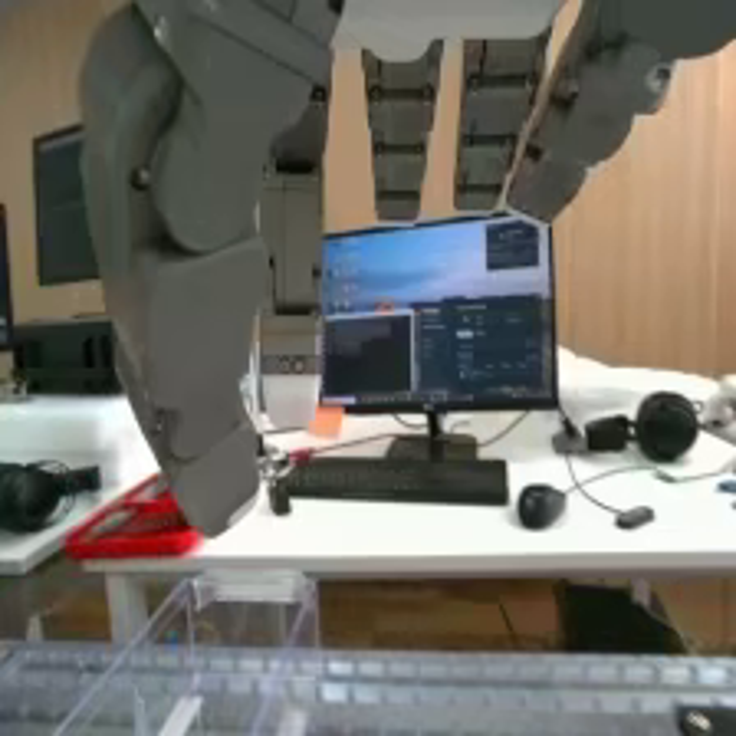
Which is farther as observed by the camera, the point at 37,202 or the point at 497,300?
the point at 37,202

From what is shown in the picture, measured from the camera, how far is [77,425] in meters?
0.963

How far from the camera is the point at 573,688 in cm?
31.5

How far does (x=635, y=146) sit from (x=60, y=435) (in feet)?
8.438

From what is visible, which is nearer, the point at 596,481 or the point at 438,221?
the point at 596,481

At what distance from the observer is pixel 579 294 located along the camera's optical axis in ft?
7.756

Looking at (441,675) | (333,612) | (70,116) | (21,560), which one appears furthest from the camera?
(70,116)

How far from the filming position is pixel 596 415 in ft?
3.296

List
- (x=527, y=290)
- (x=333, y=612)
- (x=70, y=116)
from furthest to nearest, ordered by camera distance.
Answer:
(x=70, y=116) → (x=333, y=612) → (x=527, y=290)

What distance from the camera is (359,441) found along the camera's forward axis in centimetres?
112.8

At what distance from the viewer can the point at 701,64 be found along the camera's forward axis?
2.197 m

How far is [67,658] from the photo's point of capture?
0.374 metres

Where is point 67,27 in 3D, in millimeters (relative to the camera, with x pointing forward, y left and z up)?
(2754, 1881, 1572)

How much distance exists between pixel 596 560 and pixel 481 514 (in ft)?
0.593

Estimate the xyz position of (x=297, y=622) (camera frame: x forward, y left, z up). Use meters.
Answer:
(0.292, 0.049, -0.126)

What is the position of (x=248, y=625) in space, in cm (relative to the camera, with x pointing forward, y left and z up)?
(34.3, 9.5, -15.0)

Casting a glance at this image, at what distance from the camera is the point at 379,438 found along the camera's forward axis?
1.143 metres

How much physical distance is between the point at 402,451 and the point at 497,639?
99.8 cm

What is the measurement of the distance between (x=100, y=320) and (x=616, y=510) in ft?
3.625

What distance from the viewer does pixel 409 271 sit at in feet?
3.333

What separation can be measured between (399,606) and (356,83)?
215.1cm

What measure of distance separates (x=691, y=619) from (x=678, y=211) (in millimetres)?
1498

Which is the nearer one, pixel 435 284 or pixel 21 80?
pixel 435 284
